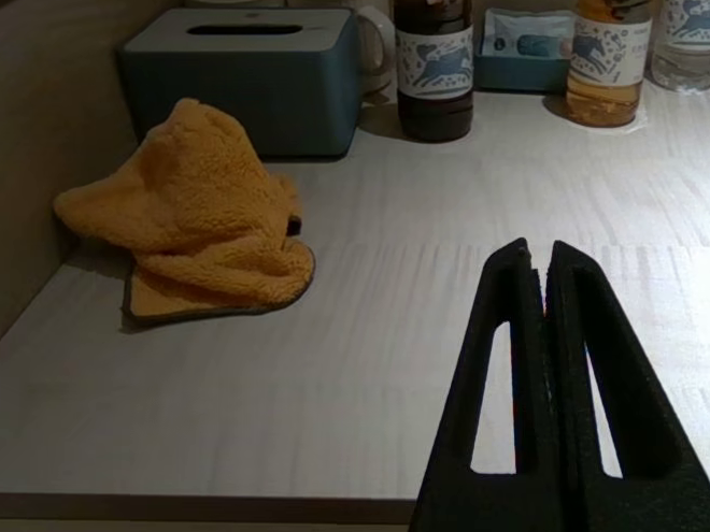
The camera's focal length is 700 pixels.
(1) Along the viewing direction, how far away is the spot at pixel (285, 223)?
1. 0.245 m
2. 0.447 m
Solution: 2
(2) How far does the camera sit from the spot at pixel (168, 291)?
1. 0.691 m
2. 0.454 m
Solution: 2
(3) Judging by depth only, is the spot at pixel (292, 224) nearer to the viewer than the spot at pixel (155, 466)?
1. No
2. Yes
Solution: 1
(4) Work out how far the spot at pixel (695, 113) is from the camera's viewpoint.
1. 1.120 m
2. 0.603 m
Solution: 2
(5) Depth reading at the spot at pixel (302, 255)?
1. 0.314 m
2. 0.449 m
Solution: 2
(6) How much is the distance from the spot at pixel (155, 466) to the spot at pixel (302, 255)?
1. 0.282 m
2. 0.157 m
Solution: 2
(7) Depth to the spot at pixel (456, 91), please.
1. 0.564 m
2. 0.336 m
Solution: 1
